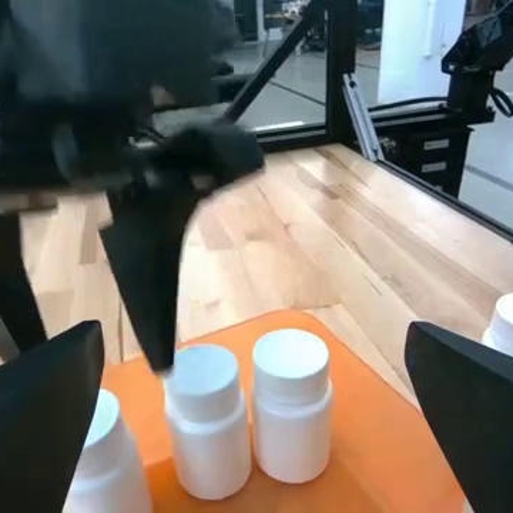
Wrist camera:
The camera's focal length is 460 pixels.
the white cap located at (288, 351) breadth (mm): 33
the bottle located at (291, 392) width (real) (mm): 37
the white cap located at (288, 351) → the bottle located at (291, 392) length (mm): 20
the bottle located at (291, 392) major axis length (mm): 78
